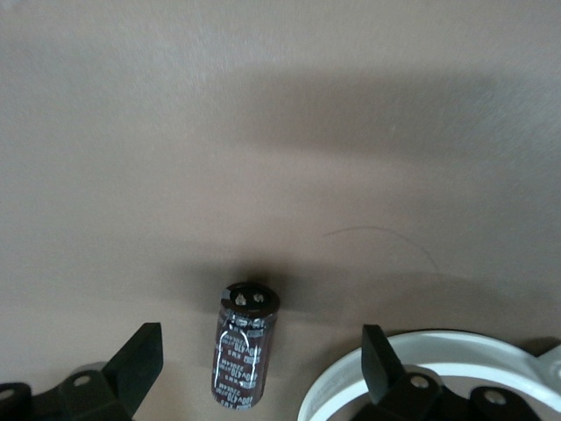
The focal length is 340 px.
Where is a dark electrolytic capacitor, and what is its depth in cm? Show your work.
Position in the image: (250, 304)
Edge pixels: (216, 340), (269, 350)
Size in the image = sqrt((269 - 216)**2 + (350 - 340)**2) = 54 px
Physical size ~ 2.7 cm
Distance = focal length * physical size / size in the image = 340 * 2.7 / 54 = 17.0 cm
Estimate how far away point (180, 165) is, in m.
0.165
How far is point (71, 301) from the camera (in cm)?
19.8
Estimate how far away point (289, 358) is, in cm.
19.8
